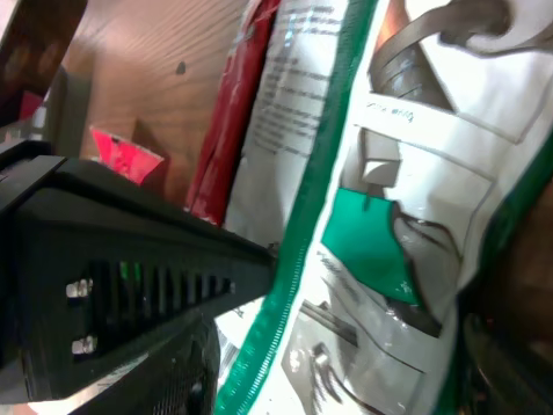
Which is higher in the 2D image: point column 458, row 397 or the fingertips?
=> the fingertips
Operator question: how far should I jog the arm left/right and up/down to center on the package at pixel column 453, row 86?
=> 31 millimetres to the right, 59 millimetres up
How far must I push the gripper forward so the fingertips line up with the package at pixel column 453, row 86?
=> 24 millimetres
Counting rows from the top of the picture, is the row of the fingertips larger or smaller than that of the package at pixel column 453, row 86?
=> larger
